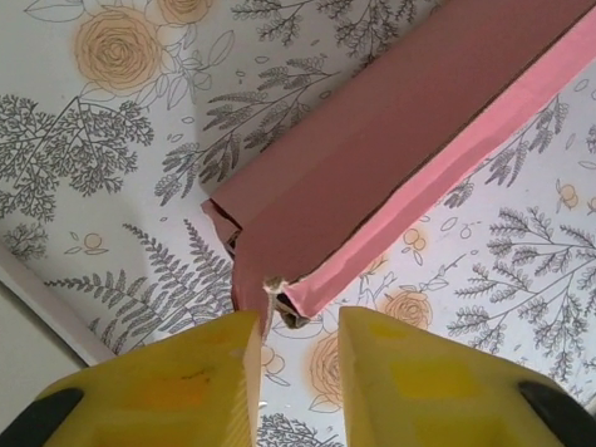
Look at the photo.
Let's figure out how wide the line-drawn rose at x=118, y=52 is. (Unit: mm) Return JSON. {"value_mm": 39}
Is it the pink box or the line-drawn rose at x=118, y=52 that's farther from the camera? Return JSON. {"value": "line-drawn rose"}
